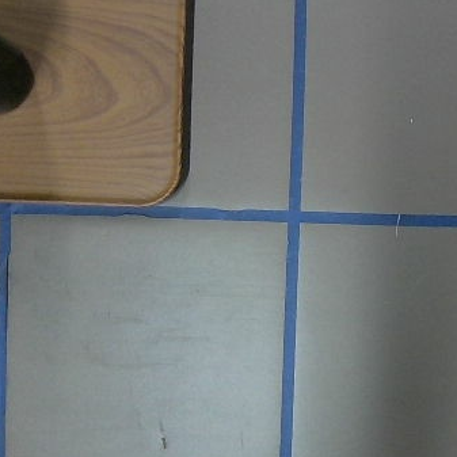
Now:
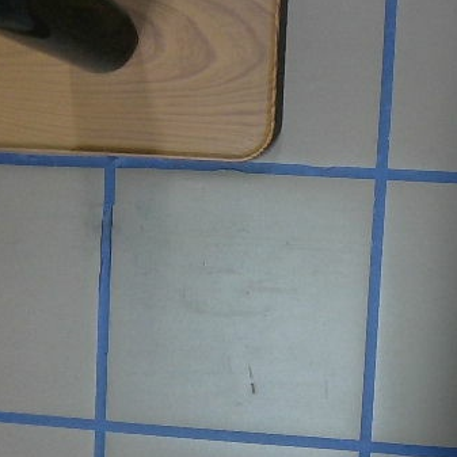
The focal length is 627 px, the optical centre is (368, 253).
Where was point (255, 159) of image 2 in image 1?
[161, 203]
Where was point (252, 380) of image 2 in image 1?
[164, 434]
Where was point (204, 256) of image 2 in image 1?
[109, 306]
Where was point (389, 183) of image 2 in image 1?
[303, 226]
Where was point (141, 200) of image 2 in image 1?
[40, 248]
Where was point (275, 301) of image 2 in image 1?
[186, 351]
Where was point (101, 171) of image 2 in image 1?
out of view
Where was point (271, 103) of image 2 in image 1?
[178, 145]
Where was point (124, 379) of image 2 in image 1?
[24, 439]
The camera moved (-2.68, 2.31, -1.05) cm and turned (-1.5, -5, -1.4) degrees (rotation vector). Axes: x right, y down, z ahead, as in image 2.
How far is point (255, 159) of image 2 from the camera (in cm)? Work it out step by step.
In image 1: (161, 203)
Lens distortion: small
Corrected for the turn = (161, 203) rotated by (1.5, 5, 1.4) degrees = (221, 184)
Disparity in x = 221 - 255 = -34 px
Pixels from centre = 221 - 368 = -147 px
Depth = (focal length · move right - pixels from centre · move ahead) / disparity = (627 · (-2.68) - (-147) · (-1.05)) / (-34) = (-1680.36 - 154.35) / (-34) = -1834.71 / (-34) = 54.0 cm
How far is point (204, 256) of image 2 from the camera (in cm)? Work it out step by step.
In image 1: (109, 306)
Lens distortion: small
Corrected for the turn = (109, 306) rotated by (1.5, 5, 1.4) degrees = (170, 283)
Disparity in x = 170 - 204 = -34 px
Pixels from centre = 170 - 368 = -198 px
Depth = (focal length · move right - pixels from centre · move ahead) / disparity = (627 · (-2.68) - (-198) · (-1.05)) / (-34) = (-1680.36 - 207.9) / (-34) = -1888.26 / (-34) = 55.5 cm
